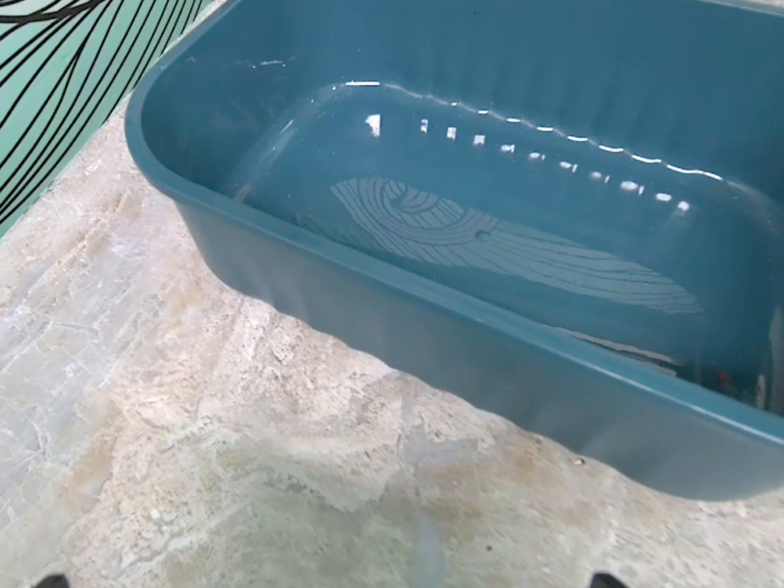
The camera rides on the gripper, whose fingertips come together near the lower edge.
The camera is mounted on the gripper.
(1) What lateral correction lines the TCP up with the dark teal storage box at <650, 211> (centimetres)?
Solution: 13.4 centimetres to the right
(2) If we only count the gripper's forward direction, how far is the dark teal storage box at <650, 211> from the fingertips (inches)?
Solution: 5.8 inches
